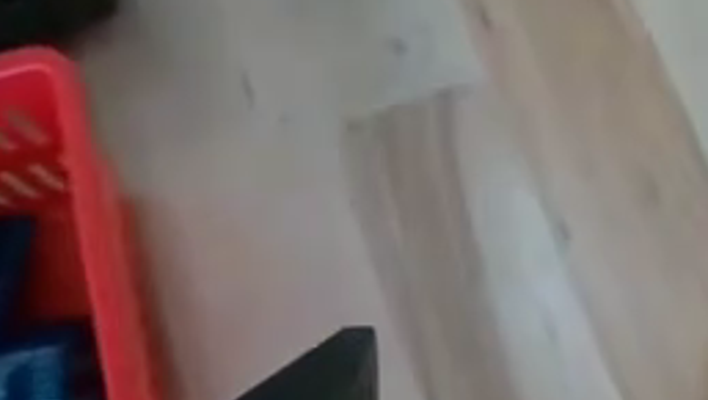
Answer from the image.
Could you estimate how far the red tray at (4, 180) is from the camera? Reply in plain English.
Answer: The red tray at (4, 180) appears at a camera distance of 8.8 inches.
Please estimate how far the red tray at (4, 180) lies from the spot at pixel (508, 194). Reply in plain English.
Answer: Measured point to point, the red tray at (4, 180) and the spot at pixel (508, 194) are 4.9 inches apart.
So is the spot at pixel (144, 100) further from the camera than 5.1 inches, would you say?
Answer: yes
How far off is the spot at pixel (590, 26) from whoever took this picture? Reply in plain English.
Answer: The z-distance from the camera to the spot at pixel (590, 26) is 9.7 inches.
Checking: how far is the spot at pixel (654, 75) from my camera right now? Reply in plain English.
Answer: The camera sees the spot at pixel (654, 75) at a depth of 9.4 inches.
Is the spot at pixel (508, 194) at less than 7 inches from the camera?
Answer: no
